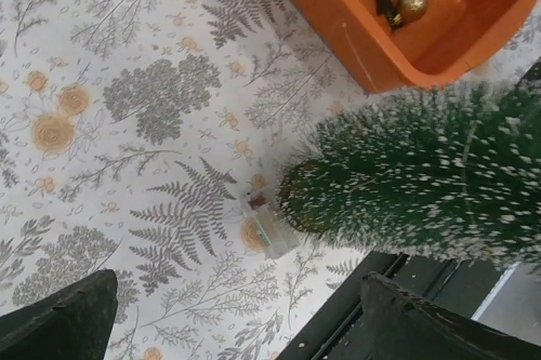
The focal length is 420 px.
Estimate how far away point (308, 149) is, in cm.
49.9
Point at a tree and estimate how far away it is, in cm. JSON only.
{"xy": [464, 170], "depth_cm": 17.2}
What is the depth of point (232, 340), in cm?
45.5
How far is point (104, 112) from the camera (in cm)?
43.9
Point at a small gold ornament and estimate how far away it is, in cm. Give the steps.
Position in the image: (411, 7)
Endpoints: (397, 7), (427, 7)
Span in the image = 427 − 397 = 30 px
Actual span ≈ 3.6 cm
Distance = focal length × actual span / span in the image = 420 × 3.6 / 30 = 50.4 cm
